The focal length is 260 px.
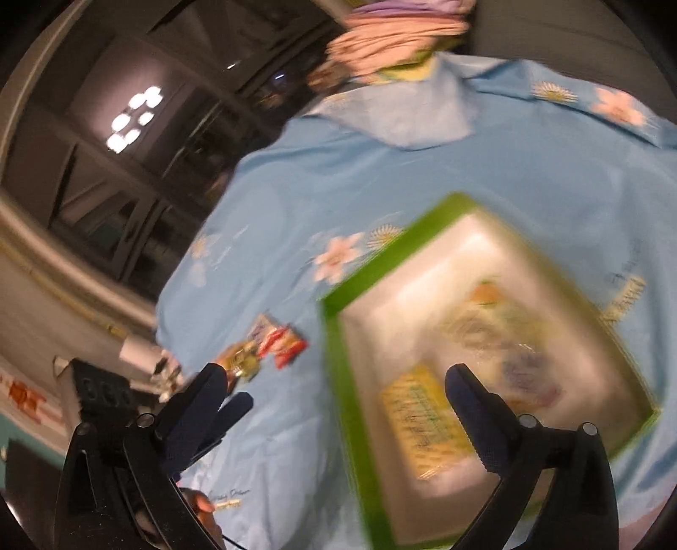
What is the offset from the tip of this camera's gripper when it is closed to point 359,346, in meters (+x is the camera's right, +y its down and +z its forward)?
(0.025, 0.028, 0.159)

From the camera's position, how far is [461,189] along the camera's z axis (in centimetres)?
32.4

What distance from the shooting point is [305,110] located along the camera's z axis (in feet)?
1.651

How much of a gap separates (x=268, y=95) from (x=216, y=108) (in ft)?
0.815

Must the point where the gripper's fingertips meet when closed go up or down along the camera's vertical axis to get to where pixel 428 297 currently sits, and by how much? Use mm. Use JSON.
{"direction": "up", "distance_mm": 27}

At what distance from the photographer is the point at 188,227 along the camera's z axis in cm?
115.7

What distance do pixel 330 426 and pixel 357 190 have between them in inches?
17.40

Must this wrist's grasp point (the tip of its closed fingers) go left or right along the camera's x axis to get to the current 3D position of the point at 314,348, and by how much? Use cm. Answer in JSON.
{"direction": "left", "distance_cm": 3.3}

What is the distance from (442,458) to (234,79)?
1.363 m

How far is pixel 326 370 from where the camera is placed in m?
0.335

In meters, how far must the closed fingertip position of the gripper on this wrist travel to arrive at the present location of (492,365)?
0.137

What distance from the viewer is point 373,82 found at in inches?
17.40

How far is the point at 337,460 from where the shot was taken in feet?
0.813

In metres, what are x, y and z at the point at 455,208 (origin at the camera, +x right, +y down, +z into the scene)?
(0.123, -0.083, 0.241)

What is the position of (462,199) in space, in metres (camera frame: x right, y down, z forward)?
(0.126, -0.090, 0.228)

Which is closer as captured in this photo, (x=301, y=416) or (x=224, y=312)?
(x=301, y=416)

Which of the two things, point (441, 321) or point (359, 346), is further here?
point (359, 346)

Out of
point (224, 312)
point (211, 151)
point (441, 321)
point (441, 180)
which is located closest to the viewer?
point (441, 321)

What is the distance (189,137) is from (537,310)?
138.4 centimetres

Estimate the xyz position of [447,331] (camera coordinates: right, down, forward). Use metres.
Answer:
(0.107, 0.041, 0.234)

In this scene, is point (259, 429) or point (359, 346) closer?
point (359, 346)

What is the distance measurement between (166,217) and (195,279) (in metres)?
0.687

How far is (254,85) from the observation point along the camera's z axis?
873mm

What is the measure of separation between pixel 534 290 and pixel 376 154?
45.4cm

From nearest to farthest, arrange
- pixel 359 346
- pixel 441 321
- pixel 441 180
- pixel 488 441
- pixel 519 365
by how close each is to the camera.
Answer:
pixel 488 441 < pixel 519 365 < pixel 441 321 < pixel 359 346 < pixel 441 180

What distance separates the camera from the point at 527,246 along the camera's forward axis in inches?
6.02

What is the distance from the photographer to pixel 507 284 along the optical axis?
21.5 cm
